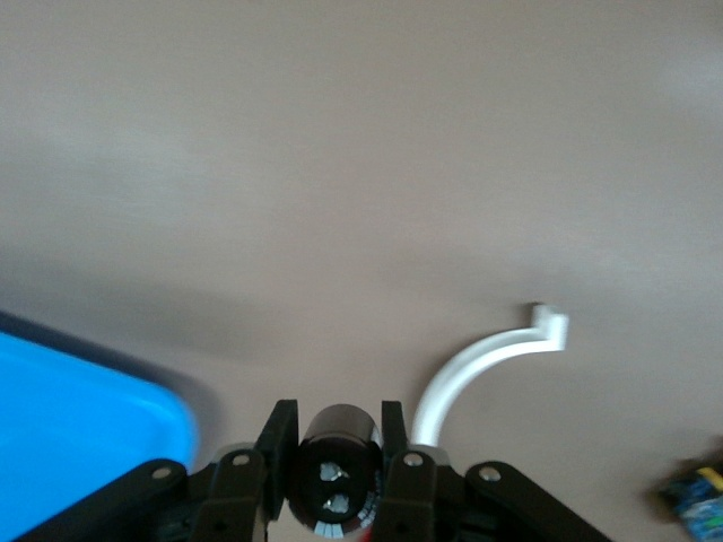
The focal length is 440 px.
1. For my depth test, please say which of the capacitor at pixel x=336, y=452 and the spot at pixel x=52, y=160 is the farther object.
the spot at pixel x=52, y=160
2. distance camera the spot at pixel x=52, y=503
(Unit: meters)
0.313 meters
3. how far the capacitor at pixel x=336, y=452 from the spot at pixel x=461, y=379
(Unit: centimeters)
17.2 centimeters
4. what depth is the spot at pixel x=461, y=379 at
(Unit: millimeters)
286 millimeters
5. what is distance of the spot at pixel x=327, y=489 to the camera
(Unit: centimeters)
12.9 centimeters
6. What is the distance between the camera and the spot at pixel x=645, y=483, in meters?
0.324 meters
